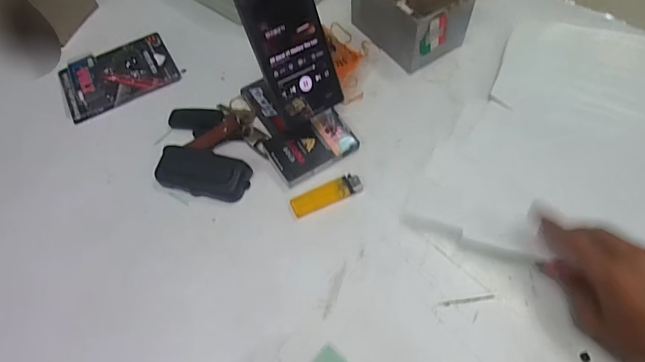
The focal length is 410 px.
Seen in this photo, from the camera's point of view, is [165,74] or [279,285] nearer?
[279,285]

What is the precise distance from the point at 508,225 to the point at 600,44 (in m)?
0.293

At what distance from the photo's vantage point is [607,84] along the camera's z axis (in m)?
0.488

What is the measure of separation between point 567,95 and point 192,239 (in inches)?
18.44

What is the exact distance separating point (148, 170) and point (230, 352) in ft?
0.783

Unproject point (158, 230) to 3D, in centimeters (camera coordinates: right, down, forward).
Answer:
(-17.9, 5.4, 44.2)

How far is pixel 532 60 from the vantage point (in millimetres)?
515

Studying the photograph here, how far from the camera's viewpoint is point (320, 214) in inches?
17.37

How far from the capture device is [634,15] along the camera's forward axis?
58.9 cm

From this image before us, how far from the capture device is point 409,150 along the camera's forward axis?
0.469 m

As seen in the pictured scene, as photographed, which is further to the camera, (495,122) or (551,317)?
(495,122)

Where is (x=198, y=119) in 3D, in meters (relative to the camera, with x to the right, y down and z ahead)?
(-0.157, -0.078, 0.517)

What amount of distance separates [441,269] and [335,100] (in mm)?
208

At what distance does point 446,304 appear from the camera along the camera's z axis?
1.261 feet

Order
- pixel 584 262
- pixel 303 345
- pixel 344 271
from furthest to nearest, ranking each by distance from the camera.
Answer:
pixel 344 271
pixel 303 345
pixel 584 262

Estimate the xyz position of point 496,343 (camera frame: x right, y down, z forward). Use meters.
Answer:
(0.156, 0.146, 0.364)

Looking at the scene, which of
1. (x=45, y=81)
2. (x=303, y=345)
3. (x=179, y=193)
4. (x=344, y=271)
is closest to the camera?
(x=303, y=345)

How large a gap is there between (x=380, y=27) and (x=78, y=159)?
420mm

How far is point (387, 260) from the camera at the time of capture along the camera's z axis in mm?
412

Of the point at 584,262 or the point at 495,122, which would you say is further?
the point at 495,122

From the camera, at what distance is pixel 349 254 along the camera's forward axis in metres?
0.417

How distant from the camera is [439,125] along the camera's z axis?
487mm

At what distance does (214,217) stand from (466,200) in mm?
274
